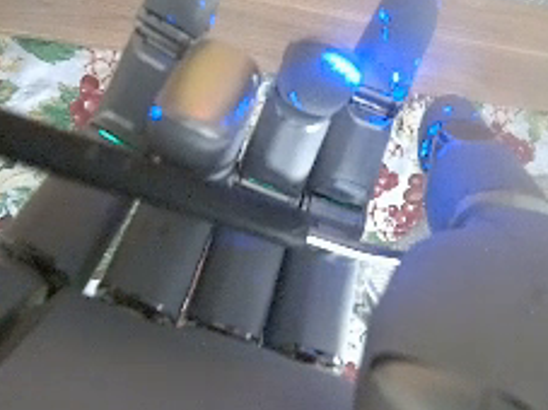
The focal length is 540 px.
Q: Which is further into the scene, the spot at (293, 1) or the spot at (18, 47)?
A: the spot at (18, 47)
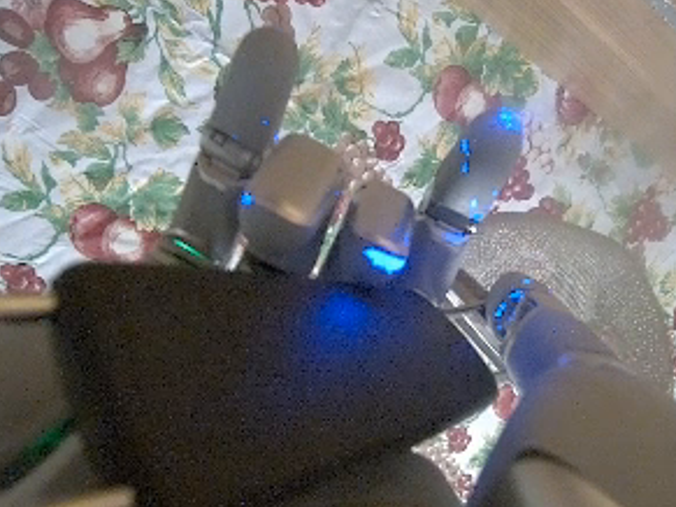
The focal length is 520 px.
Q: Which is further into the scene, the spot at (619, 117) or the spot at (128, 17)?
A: the spot at (619, 117)
